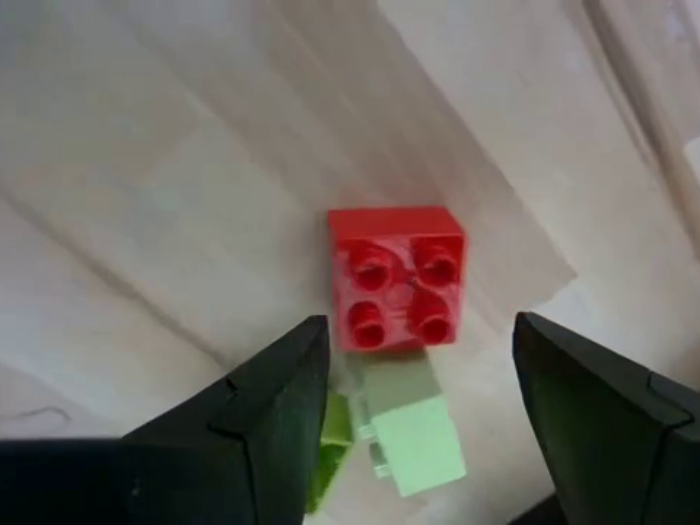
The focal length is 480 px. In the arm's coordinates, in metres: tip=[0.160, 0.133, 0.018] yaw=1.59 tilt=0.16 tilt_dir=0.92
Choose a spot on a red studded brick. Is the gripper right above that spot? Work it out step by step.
Red studded brick: pixel (400, 277)
Spot straight below the gripper: (428, 327)
Gap right in the image ≈ -0.006 m
Gap up in the image ≈ 0.011 m
Image right, in the arm's axes = (cos(yaw), sin(yaw)) = (cos(1.59), sin(1.59)) = (-0.019, 1.000)
Image up, in the arm's axes = (-sin(yaw), cos(yaw)) = (-1.000, -0.019)
Move = gap right · image right + gap up · image up = -0.006 · (-0.019, 1.000) + 0.011 · (-1.000, -0.019) = (-0.011, -0.006) m
Goal = tip + move = (0.160, 0.133) + (-0.011, -0.006) = (0.149, 0.127) m
Distance to move = √((-0.011)² + (-0.006)²) = 0.013 m
Lined up (within 0.02 m)? 0.013 < 0.02, so yes
